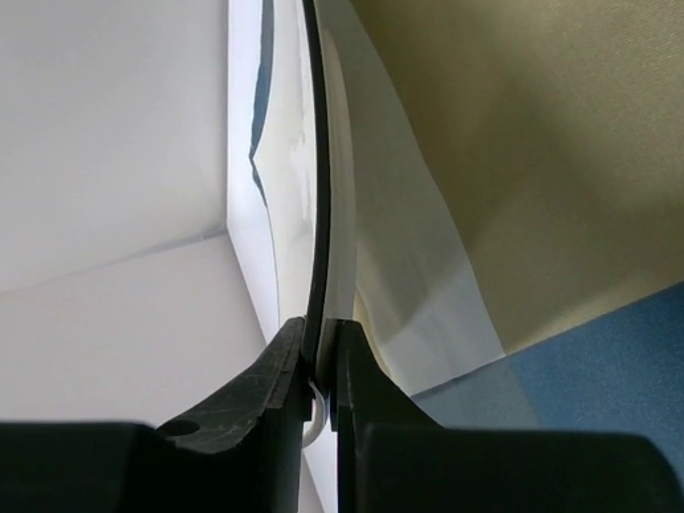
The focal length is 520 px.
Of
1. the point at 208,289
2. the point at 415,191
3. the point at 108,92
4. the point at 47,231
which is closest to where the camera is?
the point at 415,191

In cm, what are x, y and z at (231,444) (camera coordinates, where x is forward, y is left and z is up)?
(6.3, 1.4, -2.3)

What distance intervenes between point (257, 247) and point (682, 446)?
571 mm

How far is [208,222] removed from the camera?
33.07 inches

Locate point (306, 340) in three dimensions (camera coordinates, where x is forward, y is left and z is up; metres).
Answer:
(0.125, 0.008, -0.020)

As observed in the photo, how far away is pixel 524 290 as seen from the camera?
168 millimetres

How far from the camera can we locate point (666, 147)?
111mm

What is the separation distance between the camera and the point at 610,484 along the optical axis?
33 mm

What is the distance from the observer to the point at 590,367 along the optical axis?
0.146 meters

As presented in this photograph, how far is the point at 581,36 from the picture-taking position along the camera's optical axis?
124mm

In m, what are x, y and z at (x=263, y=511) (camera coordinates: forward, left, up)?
(0.074, 0.011, -0.037)

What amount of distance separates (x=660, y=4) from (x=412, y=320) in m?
0.172

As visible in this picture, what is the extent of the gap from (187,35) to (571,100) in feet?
1.485

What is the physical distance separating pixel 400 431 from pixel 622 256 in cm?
11.2

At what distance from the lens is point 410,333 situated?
0.260m

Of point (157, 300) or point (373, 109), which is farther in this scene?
point (157, 300)

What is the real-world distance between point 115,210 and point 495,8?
65.8 cm

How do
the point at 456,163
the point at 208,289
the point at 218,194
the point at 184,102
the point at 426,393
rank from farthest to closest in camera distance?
the point at 208,289, the point at 218,194, the point at 184,102, the point at 426,393, the point at 456,163

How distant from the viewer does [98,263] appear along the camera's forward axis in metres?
0.808

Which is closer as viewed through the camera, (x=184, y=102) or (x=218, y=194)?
(x=184, y=102)

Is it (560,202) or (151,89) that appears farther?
(151,89)

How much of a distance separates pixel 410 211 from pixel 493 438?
0.199m

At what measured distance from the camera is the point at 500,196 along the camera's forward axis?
6.61 inches
